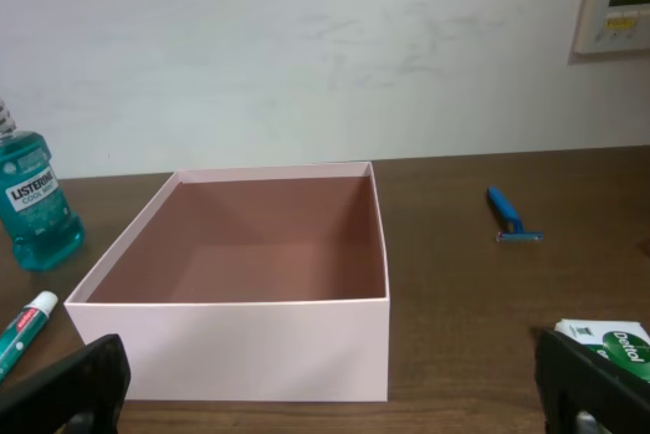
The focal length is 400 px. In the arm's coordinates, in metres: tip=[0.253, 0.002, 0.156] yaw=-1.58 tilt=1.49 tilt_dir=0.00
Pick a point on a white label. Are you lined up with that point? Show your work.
White label: pixel (32, 190)
Where the gripper would land if it went straight down: below the image
Gap right in the image ≈ -0.299 m
Gap up in the image ≈ 0.290 m
Image right, in the arm's axes = (cos(yaw), sin(yaw)) = (cos(-1.58), sin(-1.58)) = (-0.009, -1.000)
Image up, in the arm's axes = (-sin(yaw), cos(yaw)) = (1.000, -0.009)
Move = gap right * image right + gap up * image up = -0.299 * (-0.009, -1.000) + 0.290 * (1.000, -0.009) = (0.293, 0.296) m
New position = tip + move = (0.253, 0.002) + (0.293, 0.296) = (0.546, 0.298) m
Distance to move = sqrt(0.293^2 + 0.296^2) = 0.416 m
Lined up (within 0.02 m)? 0.416 >= 0.02, so no
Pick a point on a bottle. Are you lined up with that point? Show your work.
Bottle: pixel (8, 167)
Where the gripper would land if it went straight down: below the image
Gap right in the image ≈ -0.307 m
Gap up in the image ≈ 0.283 m
Image right, in the arm's axes = (cos(yaw), sin(yaw)) = (cos(-1.58), sin(-1.58)) = (-0.009, -1.000)
Image up, in the arm's axes = (-sin(yaw), cos(yaw)) = (1.000, -0.009)
Move = gap right * image right + gap up * image up = -0.307 * (-0.009, -1.000) + 0.283 * (1.000, -0.009) = (0.286, 0.304) m
New position = tip + move = (0.253, 0.002) + (0.286, 0.304) = (0.539, 0.306) m
Distance to move = sqrt(0.286^2 + 0.304^2) = 0.417 m
Lined up (within 0.02 m)? 0.417 >= 0.02, so no
